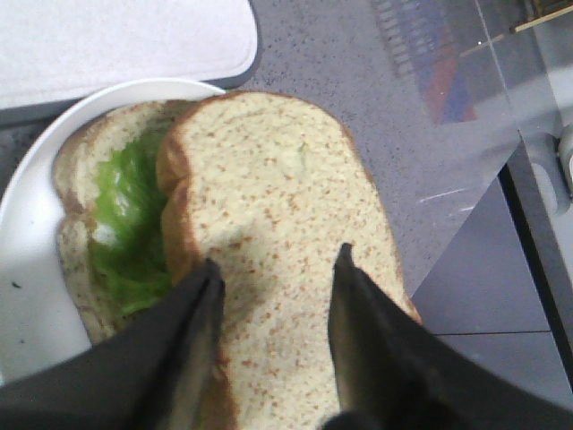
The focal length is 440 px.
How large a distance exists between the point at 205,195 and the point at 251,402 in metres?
0.069

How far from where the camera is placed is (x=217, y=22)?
25.2 centimetres

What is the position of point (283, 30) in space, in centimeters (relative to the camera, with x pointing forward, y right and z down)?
(31.5, -0.3, -11.8)

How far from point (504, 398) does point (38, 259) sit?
0.151 metres

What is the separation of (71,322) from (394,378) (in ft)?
0.424

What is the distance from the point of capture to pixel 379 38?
44.0 cm

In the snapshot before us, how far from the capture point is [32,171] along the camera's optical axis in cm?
15.1

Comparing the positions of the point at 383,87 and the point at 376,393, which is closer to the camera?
the point at 376,393

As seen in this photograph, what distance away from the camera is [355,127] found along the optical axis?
0.365m

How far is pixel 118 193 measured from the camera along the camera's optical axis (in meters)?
0.160

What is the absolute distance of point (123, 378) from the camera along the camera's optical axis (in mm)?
64

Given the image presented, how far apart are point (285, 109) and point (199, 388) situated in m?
0.123

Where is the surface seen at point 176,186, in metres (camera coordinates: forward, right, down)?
(0.152, -0.038, -0.003)

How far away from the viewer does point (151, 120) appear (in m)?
0.180

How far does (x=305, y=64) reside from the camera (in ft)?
1.077

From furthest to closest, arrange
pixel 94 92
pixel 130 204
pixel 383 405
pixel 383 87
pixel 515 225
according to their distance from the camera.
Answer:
pixel 515 225 → pixel 383 87 → pixel 94 92 → pixel 130 204 → pixel 383 405

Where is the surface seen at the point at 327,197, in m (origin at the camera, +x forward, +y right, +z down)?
(0.195, 0.018, 0.001)

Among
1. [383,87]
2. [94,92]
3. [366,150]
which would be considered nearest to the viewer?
[94,92]

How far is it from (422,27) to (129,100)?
1.528ft

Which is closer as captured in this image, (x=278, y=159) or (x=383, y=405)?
(x=383, y=405)

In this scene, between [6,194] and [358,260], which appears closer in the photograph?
[6,194]

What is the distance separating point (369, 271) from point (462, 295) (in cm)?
77.6

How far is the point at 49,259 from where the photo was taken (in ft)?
0.525
